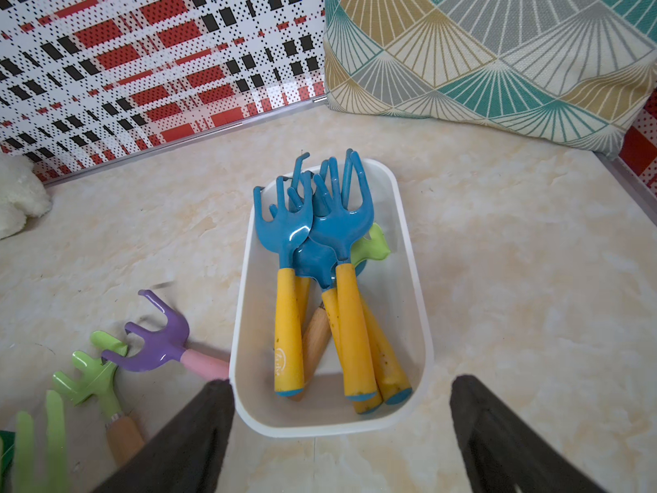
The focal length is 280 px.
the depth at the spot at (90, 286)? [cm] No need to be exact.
42 cm
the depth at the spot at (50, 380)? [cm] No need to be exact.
35 cm
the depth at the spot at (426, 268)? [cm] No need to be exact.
30 cm
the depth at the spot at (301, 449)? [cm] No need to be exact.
25 cm
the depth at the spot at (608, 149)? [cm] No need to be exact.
31 cm
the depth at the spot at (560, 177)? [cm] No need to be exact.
31 cm
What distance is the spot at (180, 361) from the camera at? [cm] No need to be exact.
31 cm
